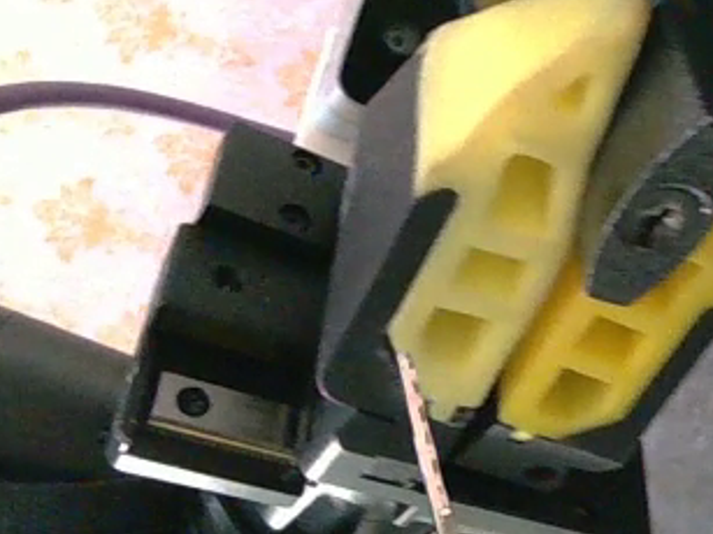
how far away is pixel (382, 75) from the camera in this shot 0.205 m.
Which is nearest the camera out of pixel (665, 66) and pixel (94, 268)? Pixel (665, 66) is closest.
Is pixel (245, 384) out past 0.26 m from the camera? no
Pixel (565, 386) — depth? Estimated at 0.142 m.
